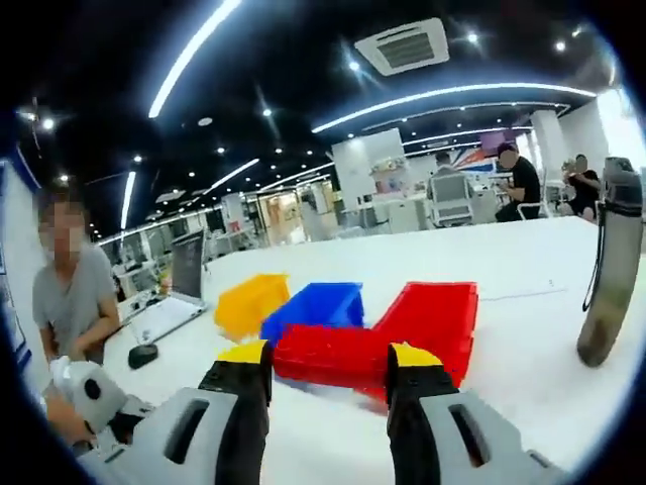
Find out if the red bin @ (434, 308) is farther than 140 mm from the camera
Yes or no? Yes
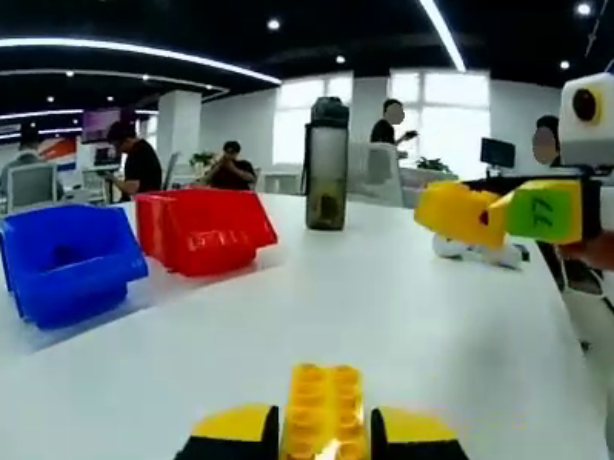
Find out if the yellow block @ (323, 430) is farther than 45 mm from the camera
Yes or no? Yes
